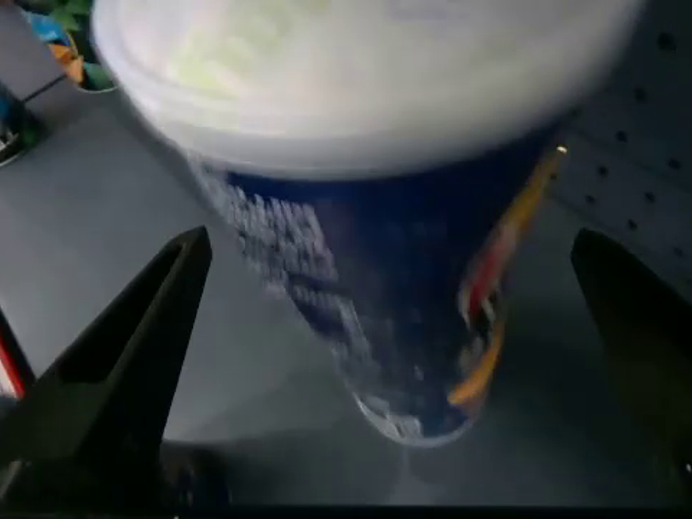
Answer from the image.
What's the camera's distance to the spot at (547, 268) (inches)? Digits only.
10
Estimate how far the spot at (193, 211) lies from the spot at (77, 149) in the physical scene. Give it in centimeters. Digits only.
13
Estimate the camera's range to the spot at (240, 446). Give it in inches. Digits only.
9
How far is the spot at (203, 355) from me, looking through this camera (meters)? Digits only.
0.26
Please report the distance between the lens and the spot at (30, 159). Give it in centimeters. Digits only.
37
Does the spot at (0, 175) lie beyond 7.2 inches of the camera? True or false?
true
